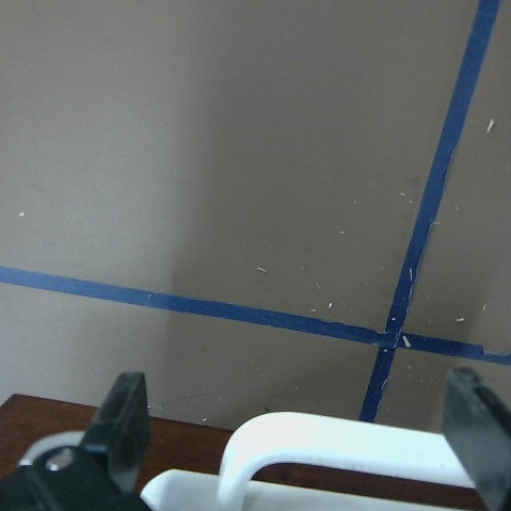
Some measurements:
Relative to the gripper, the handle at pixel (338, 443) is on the right.
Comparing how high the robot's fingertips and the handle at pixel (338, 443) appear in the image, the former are higher.
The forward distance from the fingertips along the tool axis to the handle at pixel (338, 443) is 3 cm.
